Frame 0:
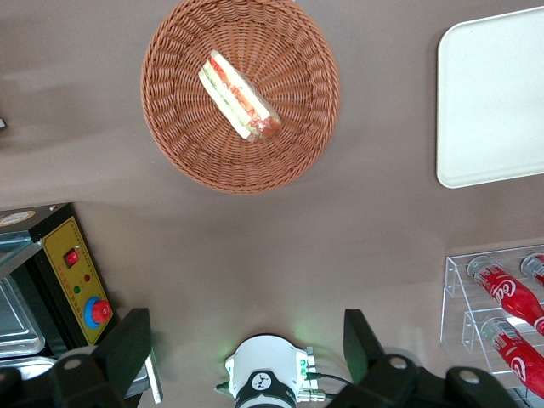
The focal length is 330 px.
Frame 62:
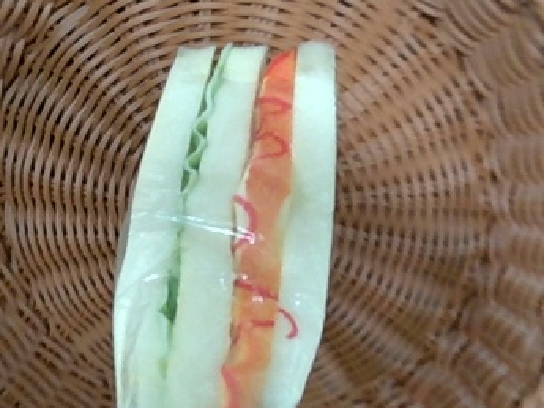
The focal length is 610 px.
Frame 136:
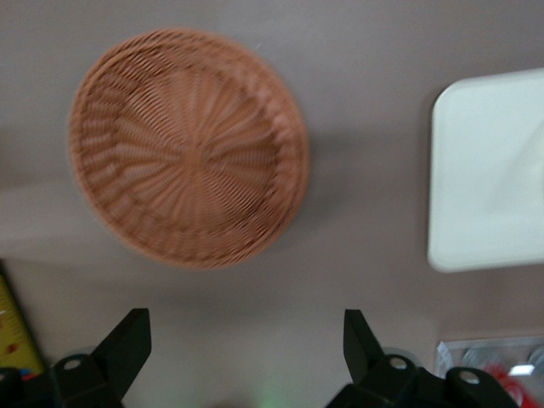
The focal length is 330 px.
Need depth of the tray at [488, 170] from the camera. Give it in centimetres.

About 44.4 centimetres from the camera.

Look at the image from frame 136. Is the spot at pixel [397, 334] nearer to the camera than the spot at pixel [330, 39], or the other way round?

It looks like the spot at pixel [330, 39] is nearer.

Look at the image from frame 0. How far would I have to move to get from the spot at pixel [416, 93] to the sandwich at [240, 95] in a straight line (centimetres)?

I'd say 29.5 centimetres.

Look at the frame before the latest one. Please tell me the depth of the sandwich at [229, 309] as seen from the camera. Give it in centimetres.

Somewhere near 14.0 centimetres.

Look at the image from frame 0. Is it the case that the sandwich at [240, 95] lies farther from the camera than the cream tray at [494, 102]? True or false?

false

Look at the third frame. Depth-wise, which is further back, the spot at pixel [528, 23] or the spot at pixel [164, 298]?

The spot at pixel [164, 298].

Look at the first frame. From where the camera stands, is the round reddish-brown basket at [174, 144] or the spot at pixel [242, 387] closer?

That would be the round reddish-brown basket at [174, 144].

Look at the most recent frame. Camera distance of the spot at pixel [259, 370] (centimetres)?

Close to 59.2 centimetres.

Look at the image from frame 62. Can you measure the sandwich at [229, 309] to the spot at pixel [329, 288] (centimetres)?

~13.8 centimetres

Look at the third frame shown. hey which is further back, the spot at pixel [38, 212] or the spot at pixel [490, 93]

The spot at pixel [38, 212] is further away.

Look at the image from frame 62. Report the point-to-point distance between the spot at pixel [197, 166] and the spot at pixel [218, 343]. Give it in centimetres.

~5.1 centimetres

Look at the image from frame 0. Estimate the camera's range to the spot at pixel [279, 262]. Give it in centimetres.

About 66.2 centimetres.

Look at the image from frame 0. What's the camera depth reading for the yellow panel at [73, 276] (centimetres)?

Looks like 58.1 centimetres.

